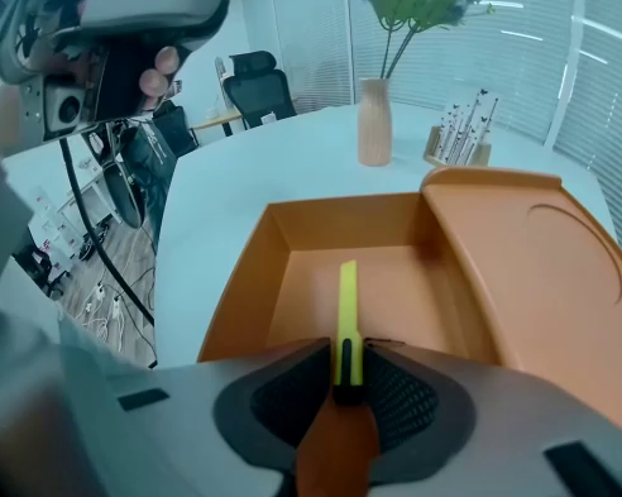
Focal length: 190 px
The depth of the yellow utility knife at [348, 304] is 13.0 cm.
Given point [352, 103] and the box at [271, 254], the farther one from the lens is point [352, 103].
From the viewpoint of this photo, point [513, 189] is 8.9 cm away.
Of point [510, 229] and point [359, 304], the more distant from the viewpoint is point [359, 304].
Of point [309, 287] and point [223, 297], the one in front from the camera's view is point [223, 297].
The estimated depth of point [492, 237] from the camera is 7.2 cm.
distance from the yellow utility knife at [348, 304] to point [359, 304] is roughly 1.1 cm
